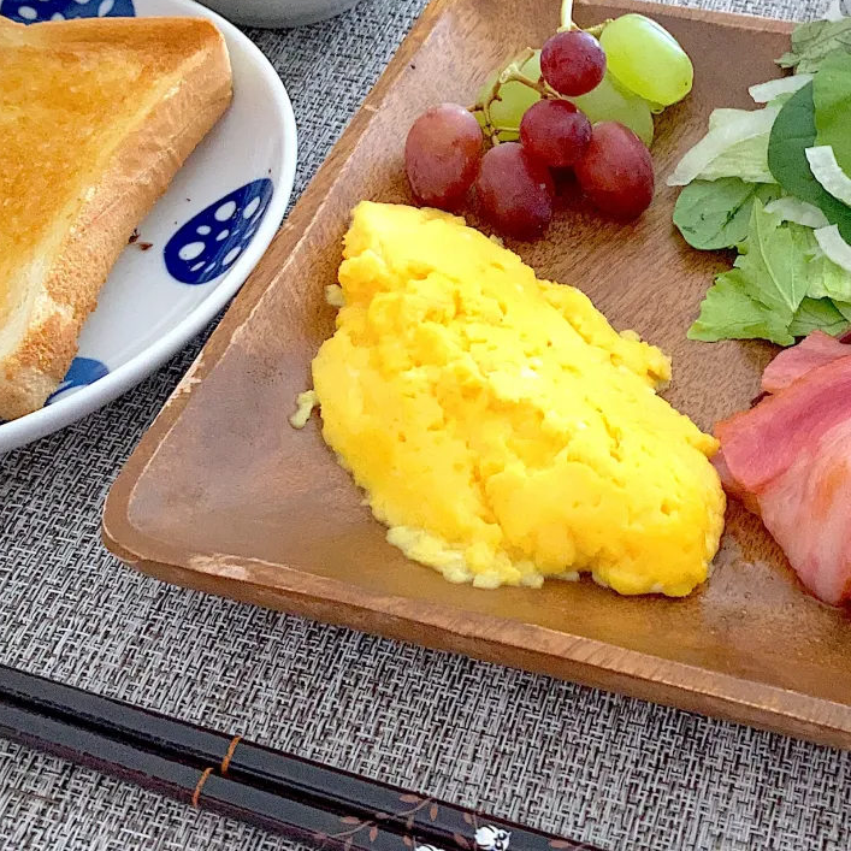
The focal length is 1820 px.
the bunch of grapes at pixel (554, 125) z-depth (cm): 48
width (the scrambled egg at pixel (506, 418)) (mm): 71
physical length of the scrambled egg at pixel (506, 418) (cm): 11
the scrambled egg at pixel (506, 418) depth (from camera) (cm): 42
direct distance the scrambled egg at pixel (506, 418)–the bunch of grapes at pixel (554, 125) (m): 0.10
